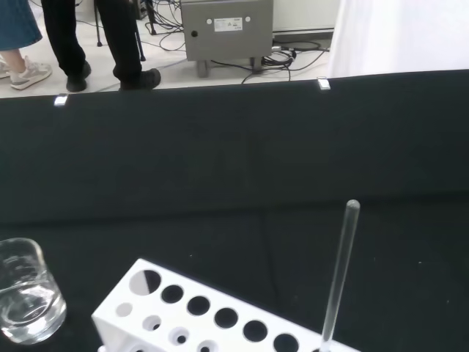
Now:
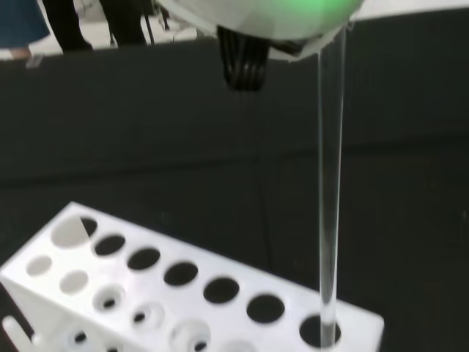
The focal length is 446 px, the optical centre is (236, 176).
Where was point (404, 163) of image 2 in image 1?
[377, 217]
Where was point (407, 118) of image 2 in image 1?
[380, 176]
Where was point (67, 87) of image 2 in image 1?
[96, 130]
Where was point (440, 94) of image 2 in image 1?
[407, 155]
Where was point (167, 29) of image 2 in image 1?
[154, 34]
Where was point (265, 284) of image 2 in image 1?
[285, 328]
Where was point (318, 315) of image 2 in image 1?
[318, 349]
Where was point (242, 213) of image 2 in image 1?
[254, 256]
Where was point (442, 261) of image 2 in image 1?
[402, 300]
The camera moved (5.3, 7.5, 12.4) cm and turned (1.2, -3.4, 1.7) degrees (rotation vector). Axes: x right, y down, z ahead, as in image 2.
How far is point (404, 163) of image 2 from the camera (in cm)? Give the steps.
Match in image 1: (377, 217)
Lens distortion: small
Without the rotation = (377, 217) rotated by (-1.2, 3.4, -1.7) degrees = (408, 223)
Disparity in y = 223 - 163 = 60 px
Pixels from centre = 223 - 176 = 47 px
Depth = (focal length * move down - pixels from centre * move ahead) / disparity = (446 * 7.5 - 47 * 12.4) / 60 = (3345 - 582.8) / 60 = 2762.2 / 60 = 46.0 cm
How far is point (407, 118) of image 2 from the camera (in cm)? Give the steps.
Match in image 1: (380, 176)
Lens distortion: small
Without the rotation = (380, 176) rotated by (-1.2, 3.4, -1.7) degrees = (410, 181)
Disparity in y = 181 - 118 = 63 px
Pixels from centre = 181 - 176 = 5 px
Depth = (focal length * move down - pixels from centre * move ahead) / disparity = (446 * 7.5 - 5 * 12.4) / 63 = (3345 - 62) / 63 = 3283 / 63 = 52.1 cm
